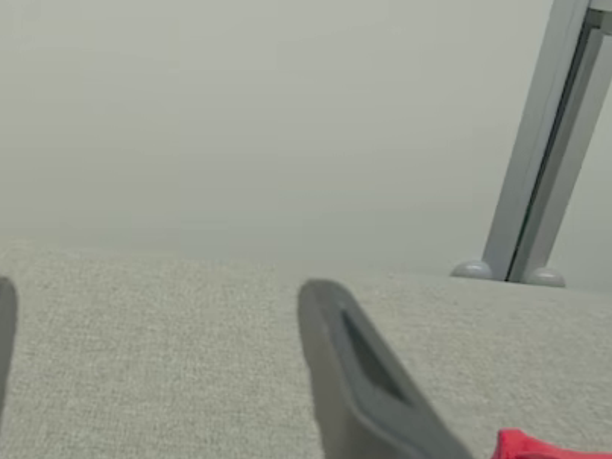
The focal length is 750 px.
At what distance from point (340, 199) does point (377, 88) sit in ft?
0.369

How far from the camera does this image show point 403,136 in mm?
721

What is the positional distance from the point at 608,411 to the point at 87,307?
0.244m

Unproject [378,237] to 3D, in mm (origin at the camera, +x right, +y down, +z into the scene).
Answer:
(71, 11, 764)

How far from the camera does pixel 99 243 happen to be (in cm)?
74.6

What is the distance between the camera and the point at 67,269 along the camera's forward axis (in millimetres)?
408

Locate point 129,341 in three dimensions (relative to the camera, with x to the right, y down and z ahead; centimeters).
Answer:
(-8.2, 5.3, 34.0)

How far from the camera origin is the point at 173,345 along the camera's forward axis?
0.342m

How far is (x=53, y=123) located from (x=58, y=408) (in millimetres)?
470

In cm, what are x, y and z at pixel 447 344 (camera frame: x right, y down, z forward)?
(6.8, 5.7, 37.9)

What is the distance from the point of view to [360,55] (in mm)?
688

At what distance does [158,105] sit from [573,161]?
15.43 inches

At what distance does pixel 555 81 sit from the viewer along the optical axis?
2.341ft

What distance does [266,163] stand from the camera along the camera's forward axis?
72.4 cm

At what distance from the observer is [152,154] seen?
0.716 metres

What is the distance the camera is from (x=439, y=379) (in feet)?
1.136

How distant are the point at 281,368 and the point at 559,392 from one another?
124 millimetres
